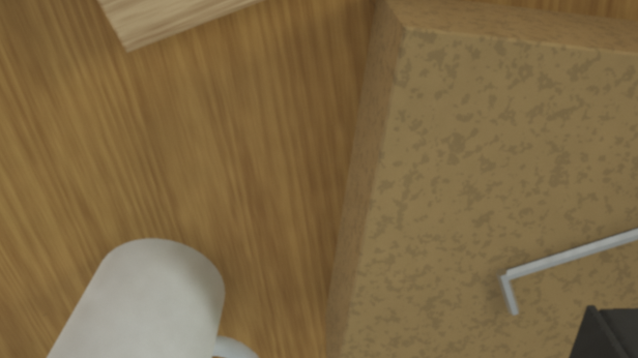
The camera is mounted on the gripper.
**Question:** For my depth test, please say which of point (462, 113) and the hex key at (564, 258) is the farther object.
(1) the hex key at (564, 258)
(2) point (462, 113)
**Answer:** 1

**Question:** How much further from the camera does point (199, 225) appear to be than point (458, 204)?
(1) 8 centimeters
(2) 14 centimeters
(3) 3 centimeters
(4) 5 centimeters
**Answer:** 1

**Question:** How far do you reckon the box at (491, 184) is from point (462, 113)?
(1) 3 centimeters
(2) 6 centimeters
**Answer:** 1

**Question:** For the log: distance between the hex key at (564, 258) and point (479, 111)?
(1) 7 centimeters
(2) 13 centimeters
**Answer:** 1

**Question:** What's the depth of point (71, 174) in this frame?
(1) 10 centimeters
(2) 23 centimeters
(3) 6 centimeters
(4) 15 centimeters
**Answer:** 2

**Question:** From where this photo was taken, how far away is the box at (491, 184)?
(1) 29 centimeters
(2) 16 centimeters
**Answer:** 2

